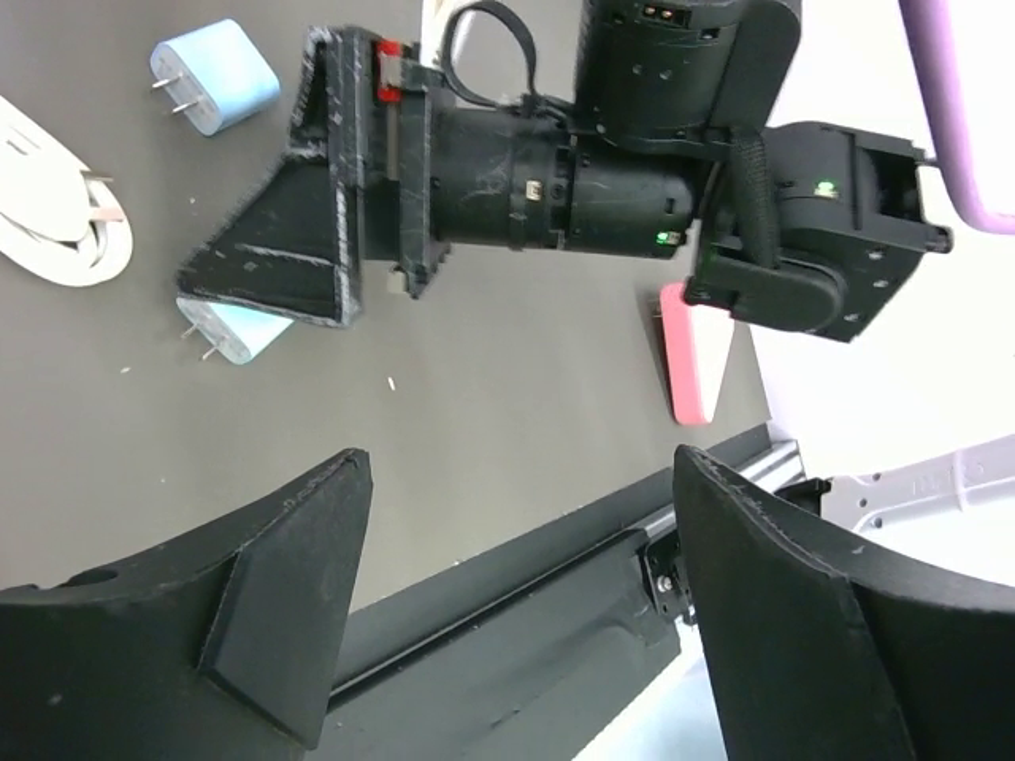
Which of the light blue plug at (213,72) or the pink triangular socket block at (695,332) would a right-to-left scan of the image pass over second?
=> the light blue plug
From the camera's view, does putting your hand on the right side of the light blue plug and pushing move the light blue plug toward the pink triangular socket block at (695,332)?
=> no
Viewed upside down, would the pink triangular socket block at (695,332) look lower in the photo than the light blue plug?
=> no
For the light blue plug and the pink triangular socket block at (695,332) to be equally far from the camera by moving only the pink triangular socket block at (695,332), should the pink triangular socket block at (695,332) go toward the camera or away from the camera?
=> toward the camera
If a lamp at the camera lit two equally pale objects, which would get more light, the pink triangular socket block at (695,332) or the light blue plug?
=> the light blue plug
